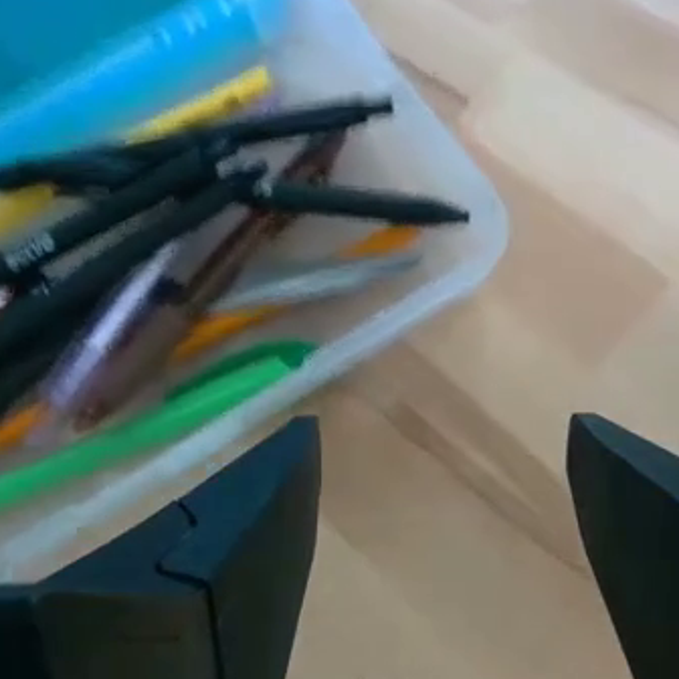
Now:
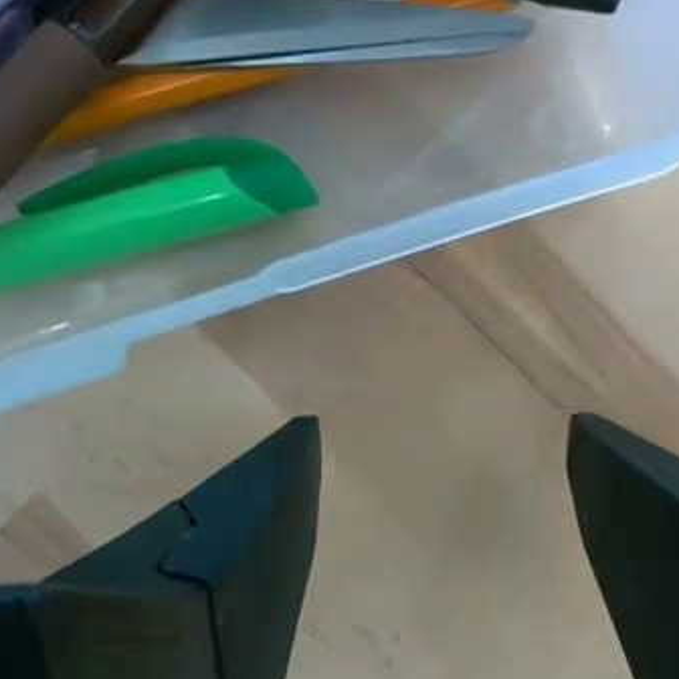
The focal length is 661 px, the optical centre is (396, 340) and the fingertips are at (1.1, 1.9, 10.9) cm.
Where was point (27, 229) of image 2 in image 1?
[168, 407]
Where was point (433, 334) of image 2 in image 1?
[420, 473]
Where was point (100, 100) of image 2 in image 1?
[199, 333]
